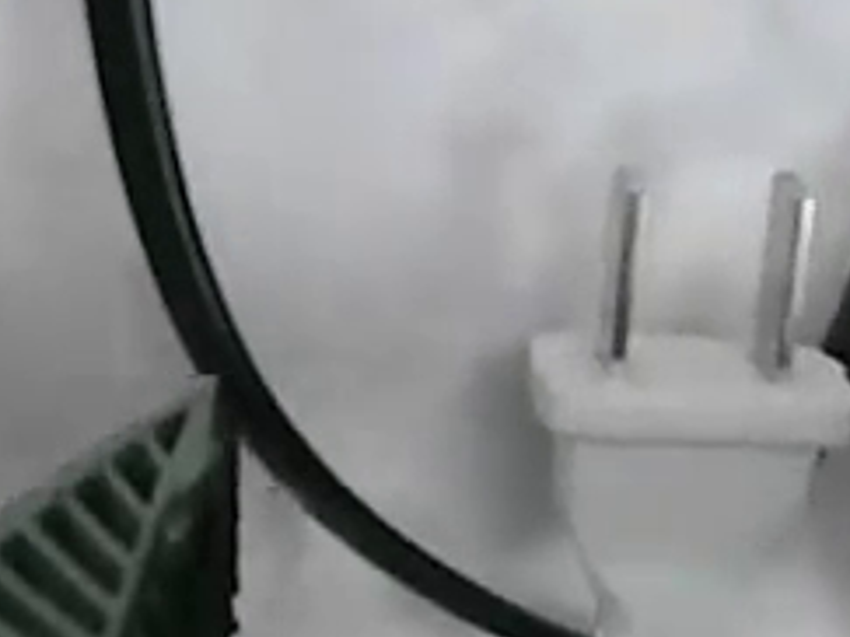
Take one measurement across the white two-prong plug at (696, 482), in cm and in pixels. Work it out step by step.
Actual size: about 2.1 cm
Endpoints: (564, 504), (816, 464)
Size in pixels = sqrt((816 - 564)^2 + (504 - 464)^2) = 255 px
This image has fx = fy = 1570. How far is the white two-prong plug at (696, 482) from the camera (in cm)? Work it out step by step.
Distance from the camera = focal length * actual size / size in pixels = 1570 * 2.1 / 255 = 12.9 cm
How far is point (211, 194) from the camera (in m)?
0.13
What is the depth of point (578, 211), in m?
0.13
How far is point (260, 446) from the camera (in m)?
0.14
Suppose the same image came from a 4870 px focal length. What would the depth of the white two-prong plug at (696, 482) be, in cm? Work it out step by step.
Distance from the camera = focal length * actual size / size in pixels = 4870 * 2.1 / 255 = 40.1 cm
